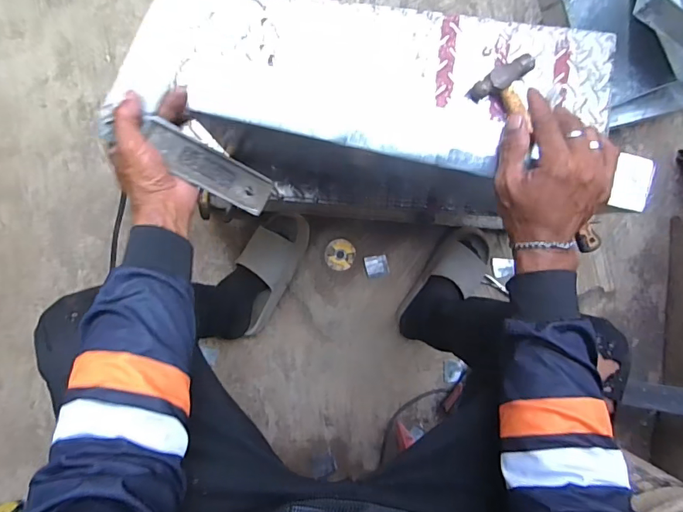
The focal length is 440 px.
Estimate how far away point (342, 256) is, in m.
0.966
